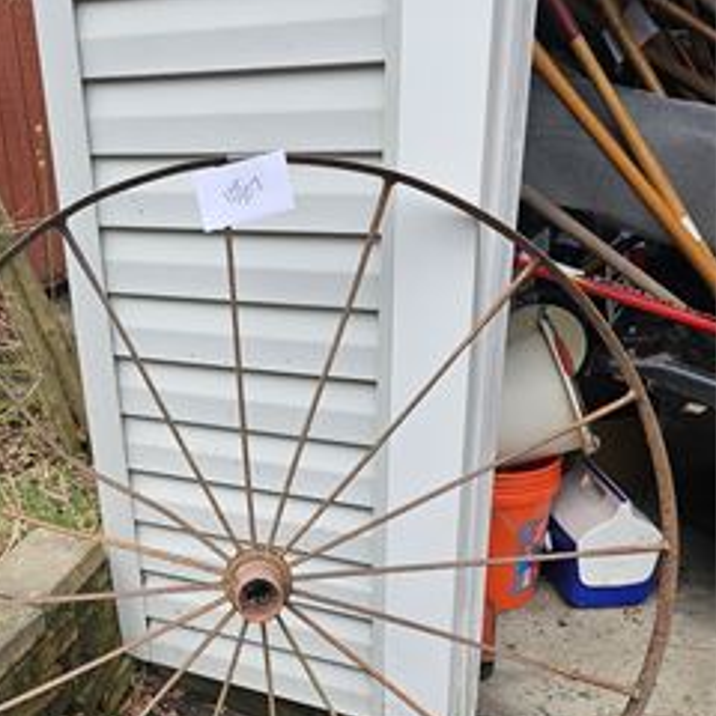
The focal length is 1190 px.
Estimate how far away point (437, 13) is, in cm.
161.9
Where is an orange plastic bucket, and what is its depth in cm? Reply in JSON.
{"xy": [520, 529], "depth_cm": 229.4}
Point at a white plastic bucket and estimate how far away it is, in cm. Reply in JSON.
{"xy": [541, 383], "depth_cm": 224.7}
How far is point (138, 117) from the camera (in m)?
1.92
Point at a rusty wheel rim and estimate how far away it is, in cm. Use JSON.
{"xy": [281, 604], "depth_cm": 171.8}
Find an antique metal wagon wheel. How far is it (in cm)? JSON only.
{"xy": [290, 627], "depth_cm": 217.7}
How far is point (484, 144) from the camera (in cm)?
167.0
